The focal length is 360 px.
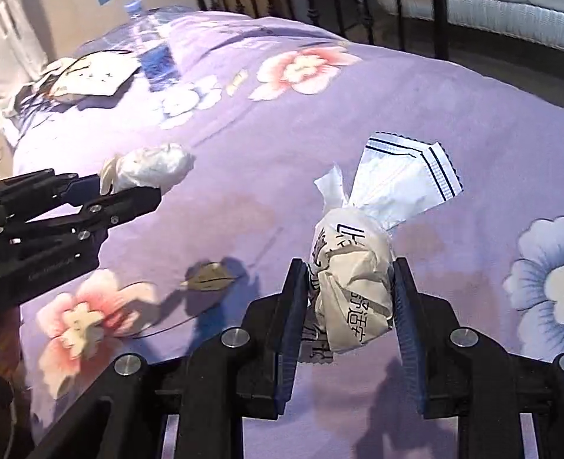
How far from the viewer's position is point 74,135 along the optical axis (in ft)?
1.977

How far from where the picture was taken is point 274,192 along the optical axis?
1.153 feet

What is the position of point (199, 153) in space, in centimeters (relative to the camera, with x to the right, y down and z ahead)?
(-10.2, -8.9, 43.0)

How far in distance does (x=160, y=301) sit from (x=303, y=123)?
24.3cm

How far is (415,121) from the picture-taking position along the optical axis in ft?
1.098

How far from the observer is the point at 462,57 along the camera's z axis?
4.061 ft

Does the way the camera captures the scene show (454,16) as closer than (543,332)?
No

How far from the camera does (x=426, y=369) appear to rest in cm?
6.9

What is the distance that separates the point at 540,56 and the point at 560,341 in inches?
58.95

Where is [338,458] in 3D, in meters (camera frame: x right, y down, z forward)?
(0.027, 0.142, 0.190)

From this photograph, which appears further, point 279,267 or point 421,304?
point 279,267

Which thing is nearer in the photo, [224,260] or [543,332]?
[543,332]

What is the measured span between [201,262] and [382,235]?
231 millimetres

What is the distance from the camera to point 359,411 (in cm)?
20.6

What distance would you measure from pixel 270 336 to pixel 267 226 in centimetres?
24.4

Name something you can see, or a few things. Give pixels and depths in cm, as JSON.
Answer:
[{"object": "cloth", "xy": [497, 165], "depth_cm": 27.0}, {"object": "crumpled printed paper wrapper", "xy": [355, 266], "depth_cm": 10.9}]

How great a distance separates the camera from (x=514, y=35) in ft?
2.949

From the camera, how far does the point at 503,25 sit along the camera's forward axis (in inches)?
35.32
